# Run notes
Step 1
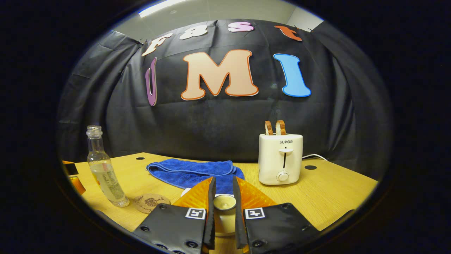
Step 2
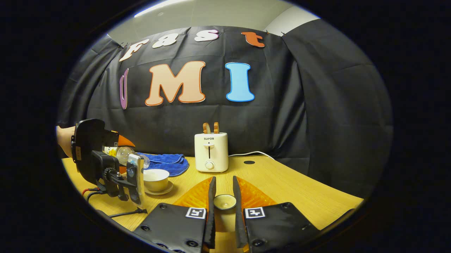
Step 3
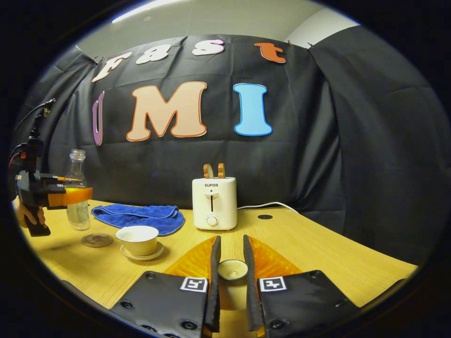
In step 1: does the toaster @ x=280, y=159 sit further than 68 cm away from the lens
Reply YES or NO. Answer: NO
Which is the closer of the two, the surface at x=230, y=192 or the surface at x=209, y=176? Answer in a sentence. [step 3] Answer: Looking at the surface at x=230, y=192 and the surface at x=209, y=176, the camera sits closer to the surface at x=230, y=192.
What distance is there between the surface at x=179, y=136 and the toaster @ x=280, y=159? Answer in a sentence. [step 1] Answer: In the real scene, the surface at x=179, y=136 and the toaster @ x=280, y=159 are separated by 52.1 cm, point to point.
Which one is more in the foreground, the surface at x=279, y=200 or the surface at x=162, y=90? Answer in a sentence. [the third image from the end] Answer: Of the surface at x=162, y=90 and the surface at x=279, y=200, the one nearer the lens is the surface at x=279, y=200.
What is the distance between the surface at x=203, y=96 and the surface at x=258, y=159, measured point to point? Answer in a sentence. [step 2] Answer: The estimated distance from the surface at x=258, y=159 to the surface at x=203, y=96 is 52.8 cm.
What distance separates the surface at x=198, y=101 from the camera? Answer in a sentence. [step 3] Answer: The range from the camera to the surface at x=198, y=101 is 64.0 cm.
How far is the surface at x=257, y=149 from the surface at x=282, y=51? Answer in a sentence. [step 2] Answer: The direct distance between the surface at x=257, y=149 and the surface at x=282, y=51 works out to 92.2 cm.
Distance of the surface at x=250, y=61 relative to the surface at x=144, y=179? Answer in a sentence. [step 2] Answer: The distance of the surface at x=144, y=179 from the surface at x=250, y=61 is about 91.8 cm.
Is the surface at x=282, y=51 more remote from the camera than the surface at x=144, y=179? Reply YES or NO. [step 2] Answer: YES
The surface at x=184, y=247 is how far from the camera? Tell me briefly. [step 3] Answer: The camera depth at the surface at x=184, y=247 is 30.6 cm.
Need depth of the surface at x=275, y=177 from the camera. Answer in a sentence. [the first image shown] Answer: The surface at x=275, y=177 lies at roughly 28.4 cm from the camera.
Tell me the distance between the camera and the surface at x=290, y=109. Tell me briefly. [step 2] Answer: The surface at x=290, y=109 is at a depth of 62.3 cm.
